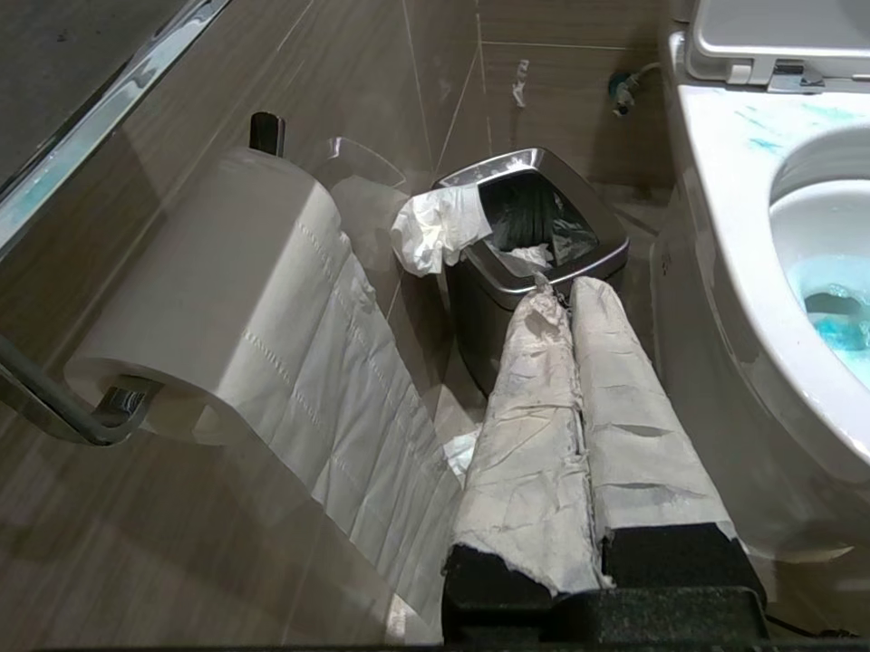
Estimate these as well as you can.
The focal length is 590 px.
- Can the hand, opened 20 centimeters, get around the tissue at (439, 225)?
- yep
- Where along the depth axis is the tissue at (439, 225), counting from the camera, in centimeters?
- about 66.9 centimeters
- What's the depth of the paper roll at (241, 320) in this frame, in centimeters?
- about 20.2 centimeters
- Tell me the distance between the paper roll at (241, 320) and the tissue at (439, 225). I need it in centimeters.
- about 48.2 centimeters
